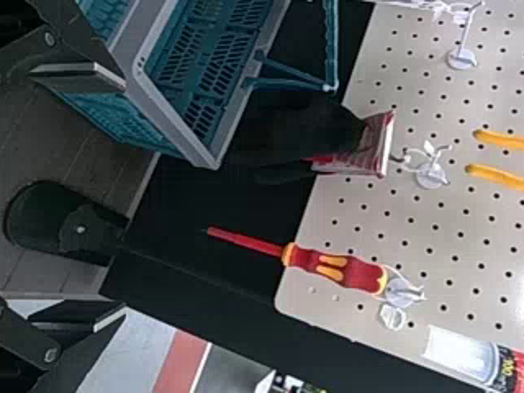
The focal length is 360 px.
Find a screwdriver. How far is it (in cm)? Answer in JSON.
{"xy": [352, 274], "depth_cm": 33.0}
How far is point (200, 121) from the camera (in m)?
0.468
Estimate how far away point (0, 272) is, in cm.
38.4
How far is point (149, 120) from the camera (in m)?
0.323
